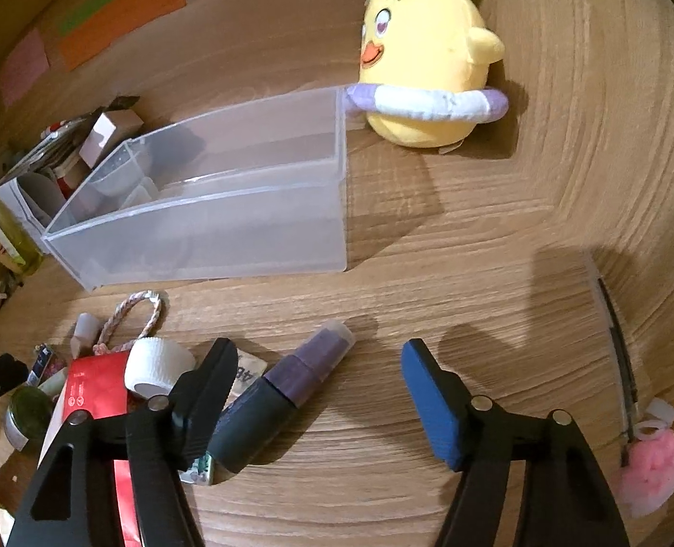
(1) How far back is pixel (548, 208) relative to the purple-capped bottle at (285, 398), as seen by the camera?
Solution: Approx. 8.0 centimeters
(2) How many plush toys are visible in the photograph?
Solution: There is one plush toy visible.
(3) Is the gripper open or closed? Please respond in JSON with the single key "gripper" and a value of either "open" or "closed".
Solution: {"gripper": "open"}
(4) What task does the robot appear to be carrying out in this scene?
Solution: Tidying or sorting small items
